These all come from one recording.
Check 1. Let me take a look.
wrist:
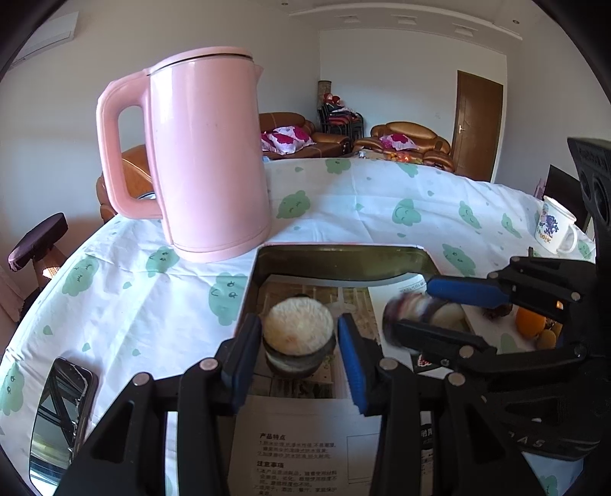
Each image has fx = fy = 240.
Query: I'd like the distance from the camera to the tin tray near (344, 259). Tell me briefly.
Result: Approximately 200 mm.
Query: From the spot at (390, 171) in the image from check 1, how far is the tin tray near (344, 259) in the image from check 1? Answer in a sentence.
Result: The distance is about 254 mm.
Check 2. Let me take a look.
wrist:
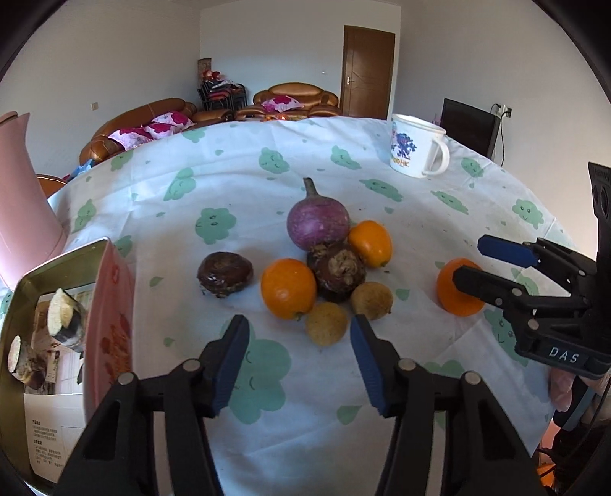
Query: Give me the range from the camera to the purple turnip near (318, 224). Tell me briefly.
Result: About 171 mm from the camera.
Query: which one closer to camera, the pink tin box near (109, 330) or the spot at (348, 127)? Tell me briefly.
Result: The pink tin box near (109, 330), I think.
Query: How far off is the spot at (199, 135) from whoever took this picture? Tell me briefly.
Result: Looks like 313 mm.
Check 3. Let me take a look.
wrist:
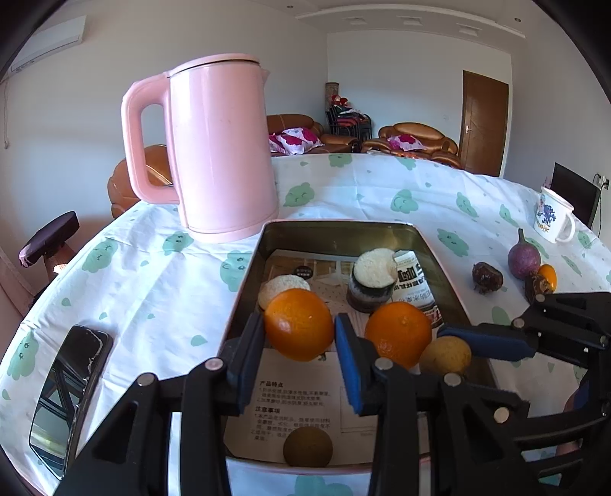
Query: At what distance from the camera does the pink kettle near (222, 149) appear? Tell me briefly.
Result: Depth: 230 mm.
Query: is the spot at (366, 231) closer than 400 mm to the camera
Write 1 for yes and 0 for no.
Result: 1
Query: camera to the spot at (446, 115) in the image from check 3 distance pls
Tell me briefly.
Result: 2819 mm from the camera.
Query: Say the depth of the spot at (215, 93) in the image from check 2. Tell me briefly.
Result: 2909 mm from the camera.
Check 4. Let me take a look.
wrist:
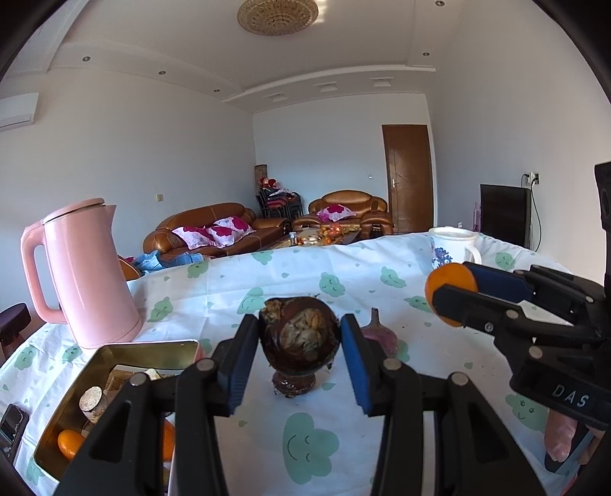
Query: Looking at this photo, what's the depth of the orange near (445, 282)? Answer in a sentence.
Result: Its depth is about 115 mm.
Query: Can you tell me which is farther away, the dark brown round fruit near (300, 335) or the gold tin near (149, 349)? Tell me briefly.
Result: The gold tin, by depth.
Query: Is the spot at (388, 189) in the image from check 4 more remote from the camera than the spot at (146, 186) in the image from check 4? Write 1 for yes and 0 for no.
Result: 1
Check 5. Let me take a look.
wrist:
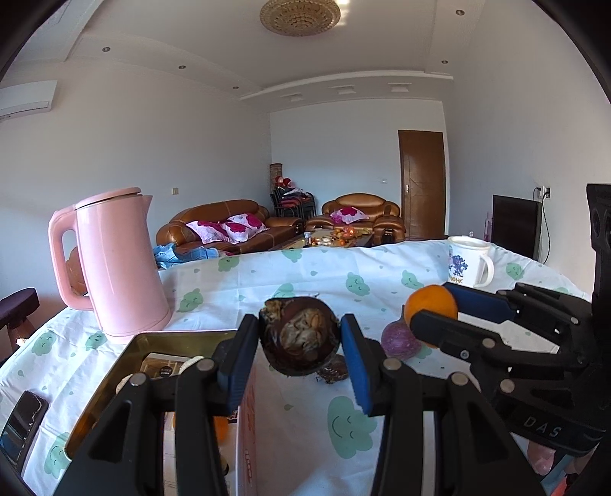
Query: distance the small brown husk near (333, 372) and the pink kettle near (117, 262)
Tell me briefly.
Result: Roughly 319 mm in a straight line.
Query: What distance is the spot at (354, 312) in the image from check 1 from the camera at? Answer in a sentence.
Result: It's 188 mm away.
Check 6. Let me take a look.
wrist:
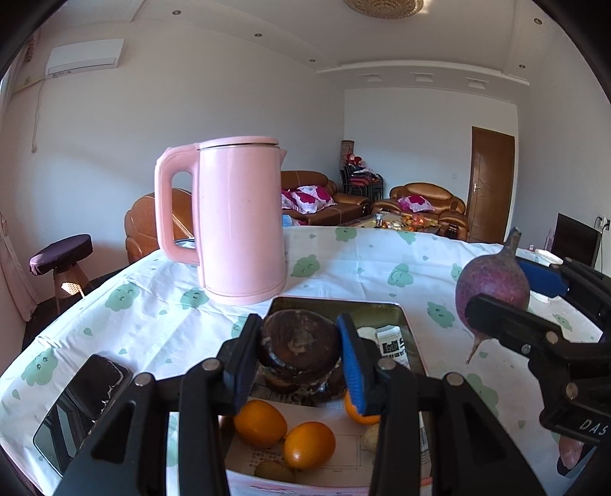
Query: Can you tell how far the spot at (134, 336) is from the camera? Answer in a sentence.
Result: It's 231 mm away.
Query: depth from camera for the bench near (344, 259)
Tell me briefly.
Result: Approximately 427 mm.
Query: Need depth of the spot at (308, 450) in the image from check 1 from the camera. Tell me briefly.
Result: Estimated at 103 mm.
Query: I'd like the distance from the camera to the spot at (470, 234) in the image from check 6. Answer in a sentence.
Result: That's 3388 mm.
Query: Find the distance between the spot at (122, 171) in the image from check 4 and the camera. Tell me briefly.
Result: Roughly 1913 mm.
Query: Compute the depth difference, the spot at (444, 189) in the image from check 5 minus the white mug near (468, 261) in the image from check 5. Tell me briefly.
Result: 3199 mm behind.
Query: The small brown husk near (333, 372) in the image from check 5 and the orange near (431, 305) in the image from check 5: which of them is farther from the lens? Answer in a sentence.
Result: The small brown husk is more distant.
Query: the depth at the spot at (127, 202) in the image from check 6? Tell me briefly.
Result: Approximately 1719 mm.
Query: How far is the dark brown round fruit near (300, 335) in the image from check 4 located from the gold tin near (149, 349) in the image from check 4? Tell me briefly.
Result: roughly 215 mm
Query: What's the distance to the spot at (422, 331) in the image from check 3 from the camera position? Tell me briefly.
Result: 123 mm from the camera.
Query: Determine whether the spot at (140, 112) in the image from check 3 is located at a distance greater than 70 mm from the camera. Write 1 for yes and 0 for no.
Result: 1
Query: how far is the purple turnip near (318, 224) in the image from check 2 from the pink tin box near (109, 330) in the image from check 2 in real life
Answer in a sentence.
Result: My estimate is 164 mm.
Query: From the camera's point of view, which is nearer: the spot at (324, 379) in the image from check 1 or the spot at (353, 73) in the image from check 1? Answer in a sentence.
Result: The spot at (324, 379) in the image from check 1 is nearer the lens.
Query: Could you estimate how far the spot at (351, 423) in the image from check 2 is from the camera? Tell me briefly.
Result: Maybe 103 mm.
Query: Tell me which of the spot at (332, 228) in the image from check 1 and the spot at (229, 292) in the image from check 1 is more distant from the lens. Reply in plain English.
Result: The spot at (332, 228) in the image from check 1, I'd say.
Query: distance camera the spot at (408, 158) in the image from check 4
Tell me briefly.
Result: Roughly 3641 mm from the viewpoint.
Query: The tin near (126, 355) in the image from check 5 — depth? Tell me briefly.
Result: About 196 mm from the camera.
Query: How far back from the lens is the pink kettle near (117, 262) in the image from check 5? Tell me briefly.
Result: Roughly 263 mm from the viewpoint.
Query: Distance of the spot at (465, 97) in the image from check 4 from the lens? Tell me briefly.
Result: Maybe 1779 mm.
